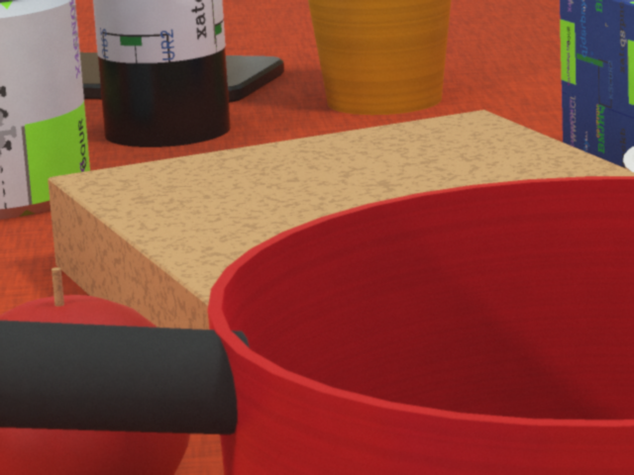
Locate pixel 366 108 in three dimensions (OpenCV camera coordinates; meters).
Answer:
(0.024, -0.062, 1.027)

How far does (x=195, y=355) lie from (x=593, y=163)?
372 millimetres

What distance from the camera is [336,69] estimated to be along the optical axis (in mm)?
1028

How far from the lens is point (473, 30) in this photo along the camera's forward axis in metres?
1.21

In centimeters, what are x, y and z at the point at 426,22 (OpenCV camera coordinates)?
(5.2, -10.2, 101.5)

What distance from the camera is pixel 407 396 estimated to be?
0.55 meters

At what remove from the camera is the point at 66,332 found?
1.419ft

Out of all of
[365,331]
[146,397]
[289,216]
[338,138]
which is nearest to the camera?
[146,397]

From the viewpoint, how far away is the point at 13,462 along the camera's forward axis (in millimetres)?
553

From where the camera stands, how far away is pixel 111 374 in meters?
0.43

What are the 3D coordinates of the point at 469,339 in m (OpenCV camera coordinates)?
(0.039, 0.026, 0.549)

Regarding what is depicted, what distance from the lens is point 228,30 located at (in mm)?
1250

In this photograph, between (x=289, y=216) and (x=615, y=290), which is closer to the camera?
(x=615, y=290)

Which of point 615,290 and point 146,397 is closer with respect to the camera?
point 146,397

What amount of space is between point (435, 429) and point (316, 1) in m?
0.65

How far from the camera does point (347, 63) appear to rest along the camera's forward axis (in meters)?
1.02

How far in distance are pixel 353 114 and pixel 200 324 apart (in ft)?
1.26

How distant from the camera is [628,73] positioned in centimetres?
85.8

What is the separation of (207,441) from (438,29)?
16.80 inches

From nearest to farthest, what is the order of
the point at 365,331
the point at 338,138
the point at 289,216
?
the point at 365,331
the point at 289,216
the point at 338,138

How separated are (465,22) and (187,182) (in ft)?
1.57

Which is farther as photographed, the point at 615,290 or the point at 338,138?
the point at 338,138

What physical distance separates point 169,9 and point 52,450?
450mm
